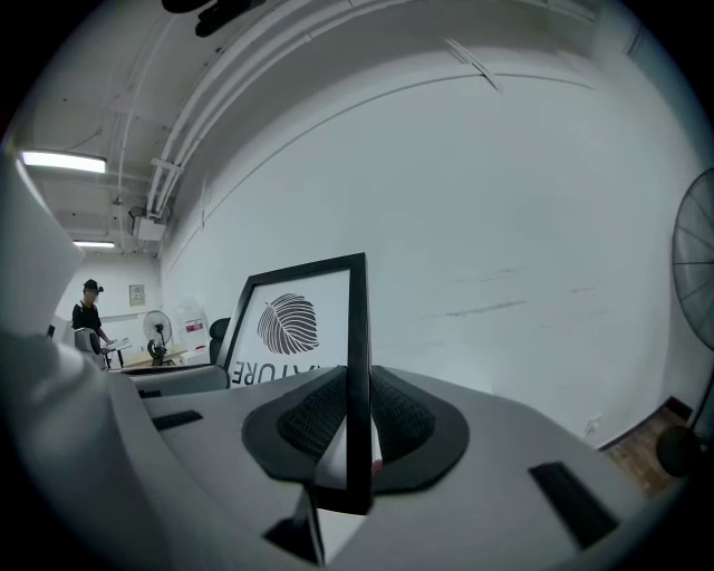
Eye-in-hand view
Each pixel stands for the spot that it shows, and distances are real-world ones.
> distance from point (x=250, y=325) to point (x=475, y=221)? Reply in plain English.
The segment joining point (x=250, y=325) and point (x=475, y=221) has a length of 677 millimetres.
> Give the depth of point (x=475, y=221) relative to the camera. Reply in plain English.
Point (x=475, y=221) has a depth from the camera of 504 millimetres.
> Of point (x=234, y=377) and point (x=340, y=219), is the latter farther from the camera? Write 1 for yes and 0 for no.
1
